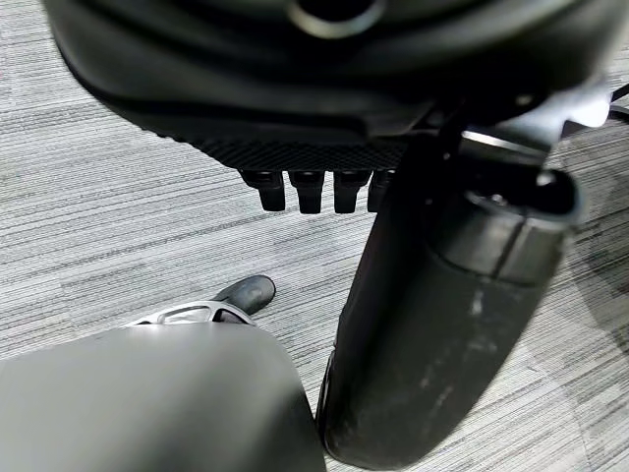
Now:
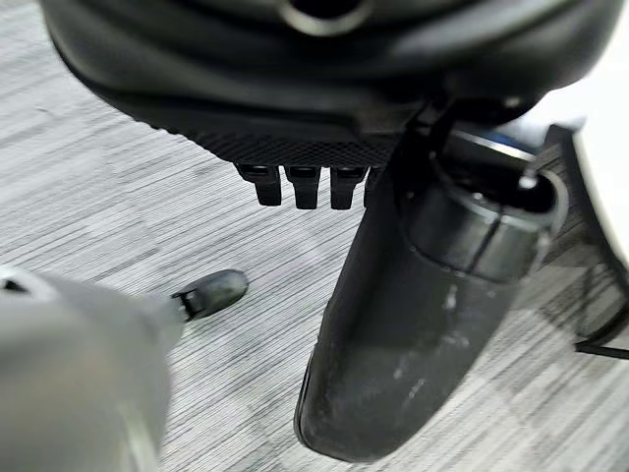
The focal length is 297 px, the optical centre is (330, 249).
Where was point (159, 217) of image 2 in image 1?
hidden
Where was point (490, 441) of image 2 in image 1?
[553, 440]
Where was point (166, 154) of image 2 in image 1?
hidden
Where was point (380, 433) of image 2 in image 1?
on the gripper
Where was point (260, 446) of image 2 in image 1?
hidden
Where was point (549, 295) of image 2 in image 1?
[622, 321]
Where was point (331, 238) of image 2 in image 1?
hidden
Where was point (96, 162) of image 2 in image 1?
hidden
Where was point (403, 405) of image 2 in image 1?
on the gripper
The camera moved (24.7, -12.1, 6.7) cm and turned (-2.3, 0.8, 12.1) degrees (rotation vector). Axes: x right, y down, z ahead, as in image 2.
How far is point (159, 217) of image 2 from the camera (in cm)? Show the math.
In image 1: hidden, so can't triangulate
Depth by eye ~ 57.7 cm
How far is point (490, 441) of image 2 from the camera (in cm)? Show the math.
In image 1: (553, 440)
Lens distortion: small
Without the rotation = (553, 440) rotated by (2.3, -0.8, -12.1) degrees = (575, 373)
Disparity in x = 575 - 490 = 85 px
Pixels from centre = 575 - 330 = 245 px
Depth = (focal length * move right - pixels from centre * move ahead) / disparity = (297 * 24.7 - 245 * 6.7) / 85 = (7335.9 - 1641.5) / 85 = 5694.4 / 85 = 67.0 cm
